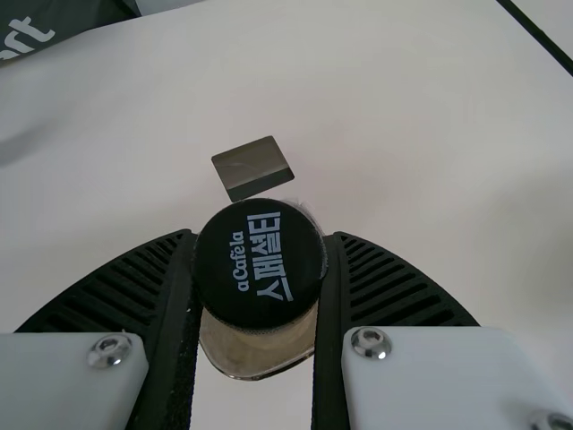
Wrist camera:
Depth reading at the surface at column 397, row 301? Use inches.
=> 3
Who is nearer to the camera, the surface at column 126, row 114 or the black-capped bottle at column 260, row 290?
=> black-capped bottle at column 260, row 290
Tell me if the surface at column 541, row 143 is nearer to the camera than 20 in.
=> yes
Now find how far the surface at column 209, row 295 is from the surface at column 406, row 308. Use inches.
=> 2
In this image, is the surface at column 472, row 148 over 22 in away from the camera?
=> no
